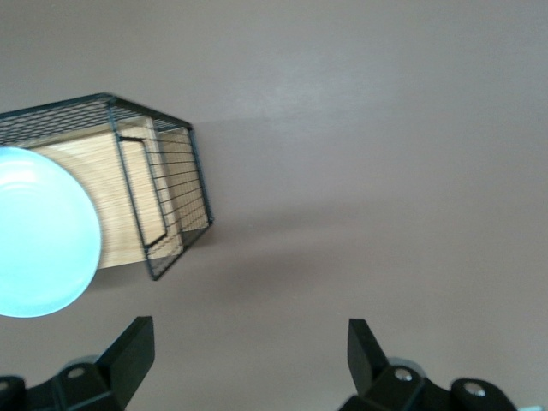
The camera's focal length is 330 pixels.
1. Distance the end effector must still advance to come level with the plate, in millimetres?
208
